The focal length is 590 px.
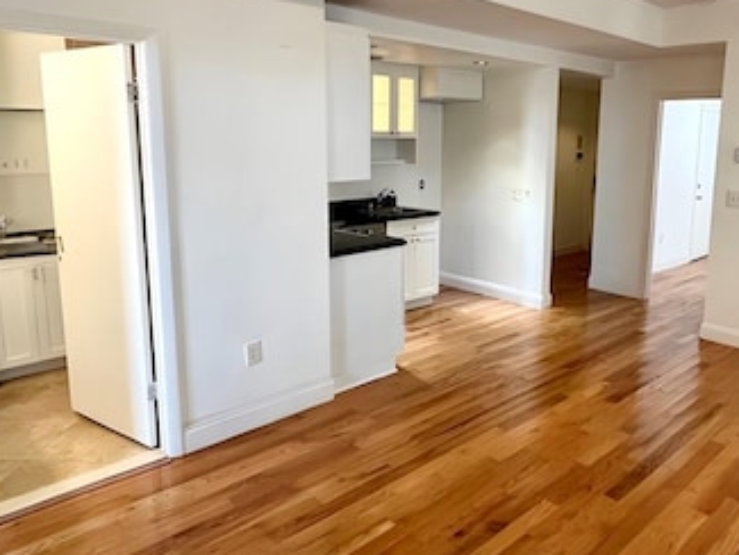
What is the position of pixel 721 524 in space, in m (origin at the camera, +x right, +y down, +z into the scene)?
(1.52, 1.05, 2.47)

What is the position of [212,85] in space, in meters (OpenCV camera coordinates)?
(-0.74, -0.95, 2.95)

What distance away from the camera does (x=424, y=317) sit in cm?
550

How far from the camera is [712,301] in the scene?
4.55m

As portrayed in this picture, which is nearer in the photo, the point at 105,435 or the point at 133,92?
the point at 133,92

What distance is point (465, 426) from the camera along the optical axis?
134 inches

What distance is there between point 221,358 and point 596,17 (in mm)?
3227

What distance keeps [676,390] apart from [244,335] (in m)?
2.73

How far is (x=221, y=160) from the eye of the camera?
3056 mm

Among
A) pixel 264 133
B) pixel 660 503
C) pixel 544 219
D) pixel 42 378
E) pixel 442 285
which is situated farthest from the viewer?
pixel 442 285

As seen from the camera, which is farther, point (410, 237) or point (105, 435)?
point (410, 237)

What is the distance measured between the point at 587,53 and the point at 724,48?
3.84ft

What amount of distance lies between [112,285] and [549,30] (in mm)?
3188

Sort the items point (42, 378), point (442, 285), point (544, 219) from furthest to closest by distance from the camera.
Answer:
point (442, 285)
point (544, 219)
point (42, 378)

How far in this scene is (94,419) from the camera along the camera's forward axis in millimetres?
3617

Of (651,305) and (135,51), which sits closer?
(135,51)

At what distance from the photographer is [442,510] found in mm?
2675

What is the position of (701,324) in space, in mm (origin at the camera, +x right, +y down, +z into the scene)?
(2894, 396, 4869)

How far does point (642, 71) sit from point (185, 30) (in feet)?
14.5

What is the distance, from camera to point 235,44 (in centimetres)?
296

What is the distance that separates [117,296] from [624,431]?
9.16ft

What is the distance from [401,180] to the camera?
239 inches

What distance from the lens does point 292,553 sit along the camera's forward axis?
97.6 inches
